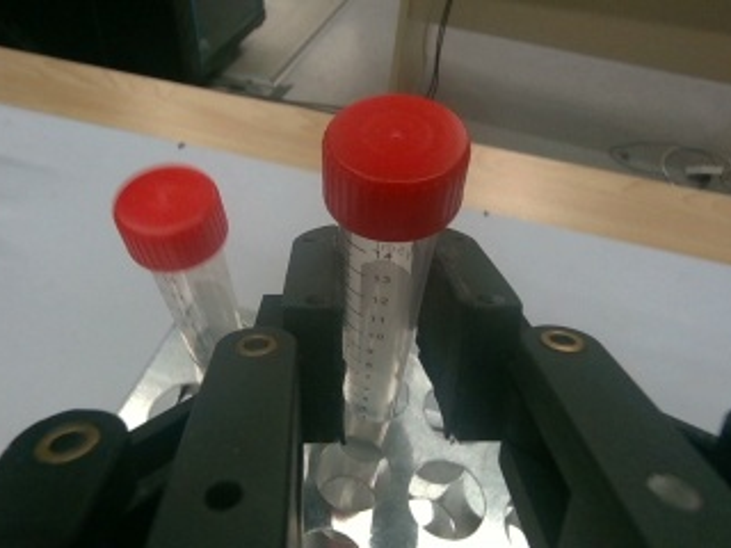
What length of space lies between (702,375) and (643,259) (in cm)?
7.6

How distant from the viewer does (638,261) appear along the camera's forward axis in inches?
11.38

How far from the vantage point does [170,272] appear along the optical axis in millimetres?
99

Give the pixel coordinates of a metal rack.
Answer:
(375,489)

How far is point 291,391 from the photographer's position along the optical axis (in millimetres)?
64

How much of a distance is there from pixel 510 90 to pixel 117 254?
72.86 inches

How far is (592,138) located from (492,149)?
4.906 ft

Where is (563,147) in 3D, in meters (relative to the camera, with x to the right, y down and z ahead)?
(0.634, -0.409, 1.624)

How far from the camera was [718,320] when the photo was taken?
0.866 ft

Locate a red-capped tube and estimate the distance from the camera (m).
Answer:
(394, 165), 0.058 m

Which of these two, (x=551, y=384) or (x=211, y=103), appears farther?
(x=211, y=103)

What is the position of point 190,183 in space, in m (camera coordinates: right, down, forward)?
(-0.035, -0.018, 0.099)

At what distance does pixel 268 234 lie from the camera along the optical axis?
0.277m

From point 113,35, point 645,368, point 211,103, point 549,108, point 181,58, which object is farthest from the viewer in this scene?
point 549,108

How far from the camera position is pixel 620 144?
1.667 meters

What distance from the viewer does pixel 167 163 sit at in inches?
12.24

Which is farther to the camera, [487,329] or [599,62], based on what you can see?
[599,62]

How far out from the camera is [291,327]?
7.7cm

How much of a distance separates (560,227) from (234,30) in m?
1.661
